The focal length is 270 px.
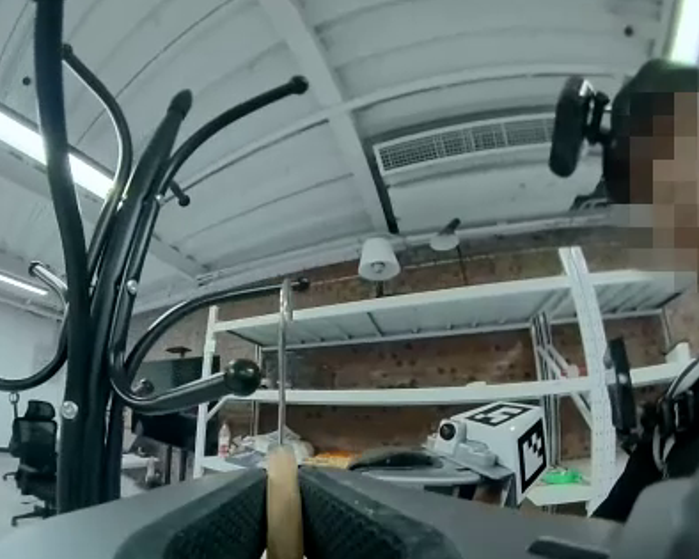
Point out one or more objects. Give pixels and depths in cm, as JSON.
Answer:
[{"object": "rack", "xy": [73, 299], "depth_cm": 11.2}]

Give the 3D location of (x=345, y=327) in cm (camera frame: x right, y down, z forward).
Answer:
(-2.1, 28.5, 161.5)

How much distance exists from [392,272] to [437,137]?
0.76 metres

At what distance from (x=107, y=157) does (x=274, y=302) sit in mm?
1719

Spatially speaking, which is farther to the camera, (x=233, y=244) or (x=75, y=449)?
(x=233, y=244)

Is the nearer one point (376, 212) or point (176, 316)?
point (176, 316)

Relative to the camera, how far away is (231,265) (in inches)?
111.48

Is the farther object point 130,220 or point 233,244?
point 233,244

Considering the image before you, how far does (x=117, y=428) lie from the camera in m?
0.12

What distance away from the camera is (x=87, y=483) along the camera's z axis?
0.278ft

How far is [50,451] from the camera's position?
1126 millimetres

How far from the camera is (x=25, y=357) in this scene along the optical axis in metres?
2.27

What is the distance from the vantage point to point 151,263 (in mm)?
2404

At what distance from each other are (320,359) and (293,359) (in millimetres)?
220

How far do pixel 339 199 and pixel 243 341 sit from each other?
4.572 feet

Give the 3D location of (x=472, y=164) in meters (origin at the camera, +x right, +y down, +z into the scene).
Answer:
(0.729, -0.679, 1.580)

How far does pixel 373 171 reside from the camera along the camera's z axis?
181.0 centimetres

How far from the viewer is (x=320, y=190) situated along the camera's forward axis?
6.678ft
